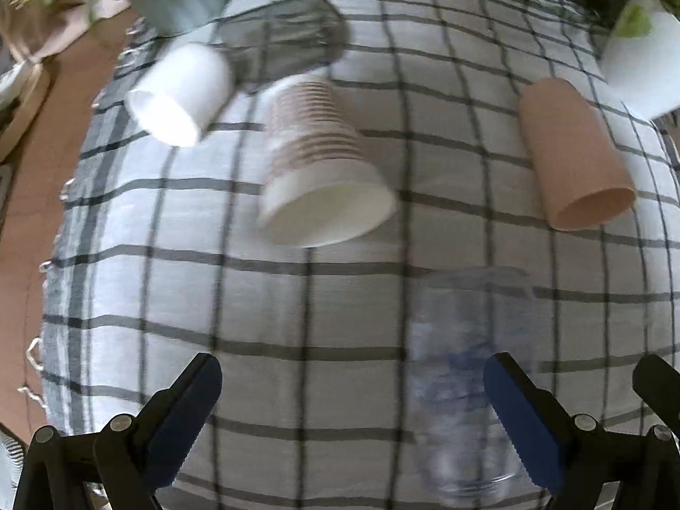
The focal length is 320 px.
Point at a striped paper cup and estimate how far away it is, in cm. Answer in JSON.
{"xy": [322, 161], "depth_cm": 14.4}
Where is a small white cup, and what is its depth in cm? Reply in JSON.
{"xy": [178, 91], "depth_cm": 16.7}
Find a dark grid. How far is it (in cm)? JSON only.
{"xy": [304, 318], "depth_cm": 19.5}
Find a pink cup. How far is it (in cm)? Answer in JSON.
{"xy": [572, 151], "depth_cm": 16.4}
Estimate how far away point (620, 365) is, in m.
0.19
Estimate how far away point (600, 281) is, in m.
0.20
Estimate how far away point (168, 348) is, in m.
0.19
